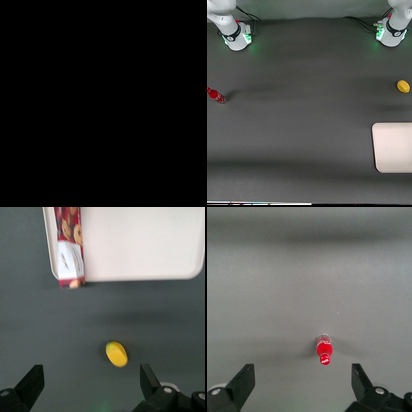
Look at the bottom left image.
[request] in the cam frame, jaws up or down toward the tray seen at [144, 241]
[reply] up
[request] If the hand keeps moving straight where it points, how far until the fingertips are level with the tray seen at [144, 241], in centimetres? Just the number.
[reply] 25.0
[request] Does the tray seen at [144, 241] lie left or right of the jaws?
[reply] right
